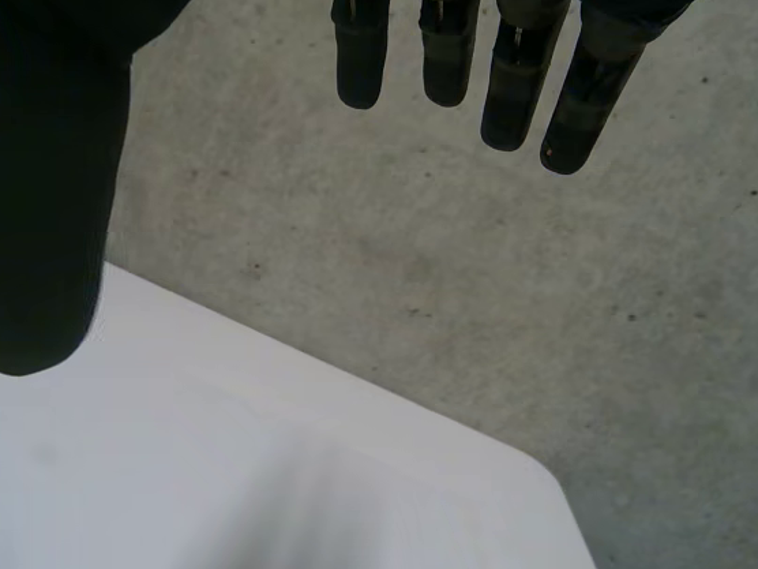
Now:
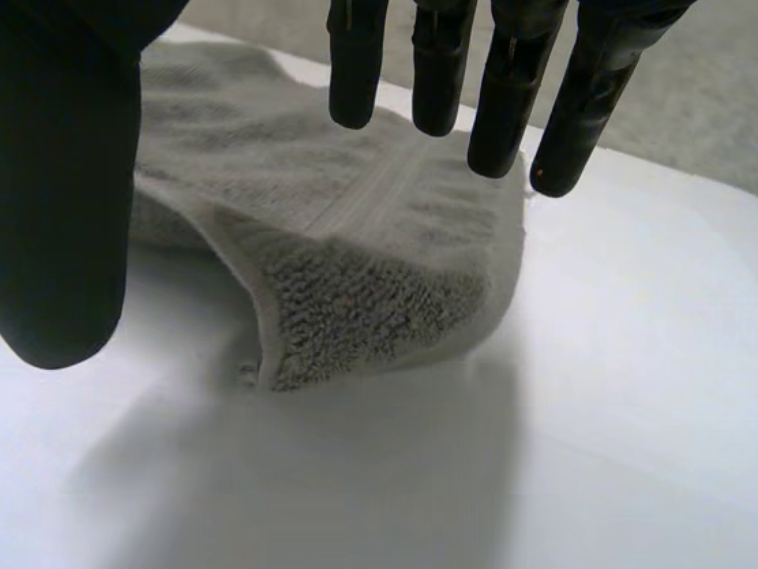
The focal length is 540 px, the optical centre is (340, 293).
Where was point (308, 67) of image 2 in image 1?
[149, 295]
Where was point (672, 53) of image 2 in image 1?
[473, 336]
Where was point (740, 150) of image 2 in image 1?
[530, 423]
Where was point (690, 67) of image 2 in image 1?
[488, 349]
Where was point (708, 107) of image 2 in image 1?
[503, 383]
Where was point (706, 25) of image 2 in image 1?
[499, 318]
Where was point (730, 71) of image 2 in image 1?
[518, 358]
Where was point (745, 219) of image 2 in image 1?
[520, 505]
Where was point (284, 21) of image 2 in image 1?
[135, 245]
